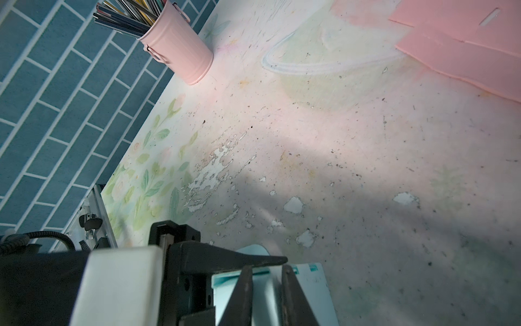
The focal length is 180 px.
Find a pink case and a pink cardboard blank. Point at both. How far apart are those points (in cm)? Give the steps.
Pink case: pixel (174, 45), depth ~ 35.2 cm
Pink cardboard blank: pixel (482, 66), depth ~ 16.1 cm
Difference in the image plane ~ 38.9 cm
Depth difference = 35.2 - 16.1 = 19.1 cm
Distance = sqrt(difference in the image plane**2 + depth difference**2) = sqrt(38.9**2 + 19.1**2) = 43.3 cm
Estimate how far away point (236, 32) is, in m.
0.403
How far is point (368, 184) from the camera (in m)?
0.177
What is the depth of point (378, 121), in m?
0.191
